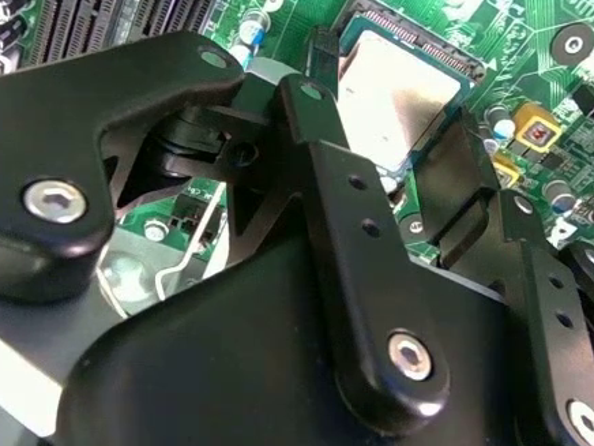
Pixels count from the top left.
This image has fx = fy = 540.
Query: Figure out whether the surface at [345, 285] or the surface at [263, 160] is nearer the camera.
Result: the surface at [345, 285]
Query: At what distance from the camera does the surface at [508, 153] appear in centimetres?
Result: about 15.9 cm
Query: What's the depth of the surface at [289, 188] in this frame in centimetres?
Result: about 9.6 cm
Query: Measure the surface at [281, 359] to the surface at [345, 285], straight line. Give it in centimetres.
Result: about 1.3 cm
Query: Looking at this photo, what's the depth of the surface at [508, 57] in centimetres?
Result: about 14.1 cm
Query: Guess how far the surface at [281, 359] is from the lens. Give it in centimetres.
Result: about 6.8 cm
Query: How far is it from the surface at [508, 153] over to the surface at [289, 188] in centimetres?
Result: about 9.3 cm
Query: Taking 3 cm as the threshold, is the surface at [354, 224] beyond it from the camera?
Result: yep
